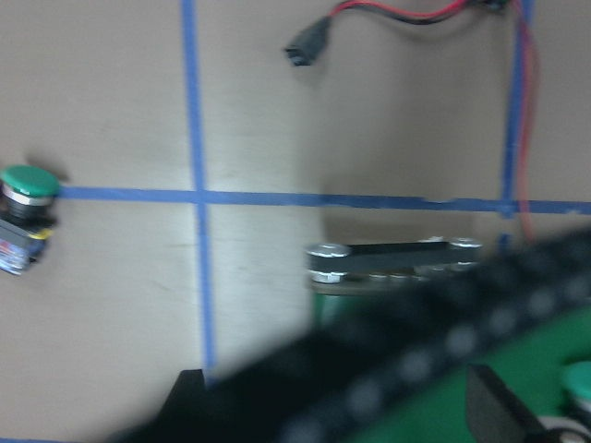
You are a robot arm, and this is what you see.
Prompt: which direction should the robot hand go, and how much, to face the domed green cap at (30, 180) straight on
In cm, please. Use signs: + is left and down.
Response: [+21.2, -7.1]

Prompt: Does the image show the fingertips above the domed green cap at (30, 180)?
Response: no

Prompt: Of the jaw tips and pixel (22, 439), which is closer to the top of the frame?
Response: the jaw tips

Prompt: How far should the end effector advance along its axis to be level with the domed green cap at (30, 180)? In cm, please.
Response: 16.3

